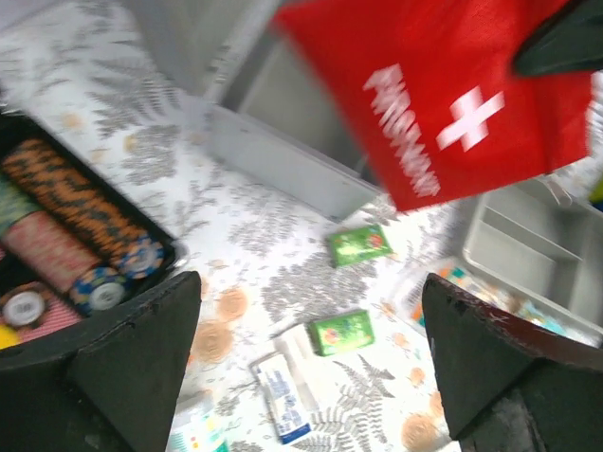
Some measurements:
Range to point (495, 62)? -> Maybe 19.7 cm.
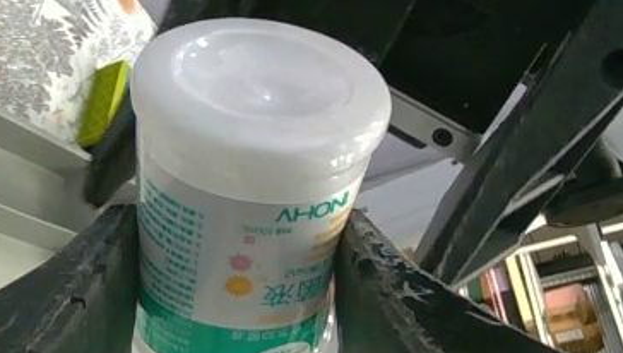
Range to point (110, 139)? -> Maybe 15.4 cm.
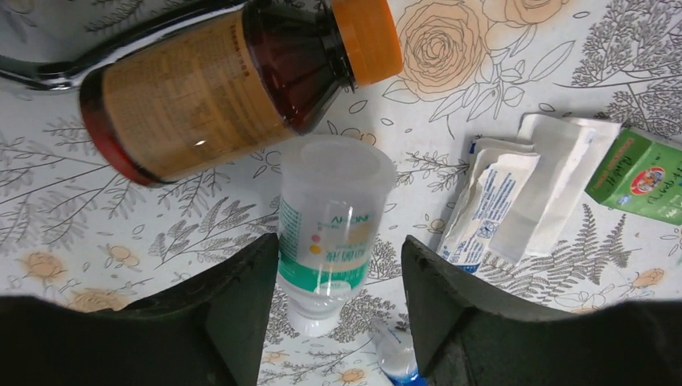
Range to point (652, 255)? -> Maybe 21.5 cm.
